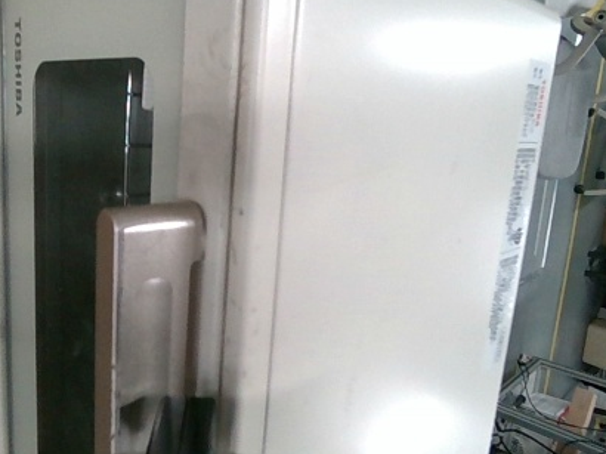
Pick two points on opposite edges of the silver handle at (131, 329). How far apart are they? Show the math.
Actual span ≈ 2.5 cm
Endpoints: (95, 329), (188, 331)
Span in the image = sqrt((188 - 95)^2 + (331 - 329)^2) = 93 px
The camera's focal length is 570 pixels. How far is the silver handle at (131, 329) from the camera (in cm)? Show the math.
Distance = focal length * actual span / span in the image = 570 * 2.5 / 93 = 15.3 cm
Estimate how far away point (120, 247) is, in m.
0.142
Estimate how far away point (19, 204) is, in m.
0.259
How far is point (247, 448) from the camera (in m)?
0.162
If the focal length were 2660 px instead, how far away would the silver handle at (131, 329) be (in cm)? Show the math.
Distance = focal length * actual span / span in the image = 2660 * 2.5 / 93 = 71.5 cm
